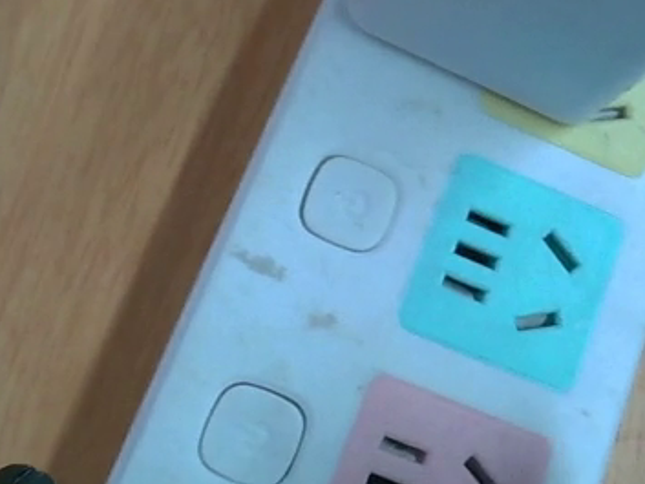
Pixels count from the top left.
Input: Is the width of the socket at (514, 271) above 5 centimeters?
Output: No
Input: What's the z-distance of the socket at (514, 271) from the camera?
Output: The socket at (514, 271) sits about 12.6 centimeters away.
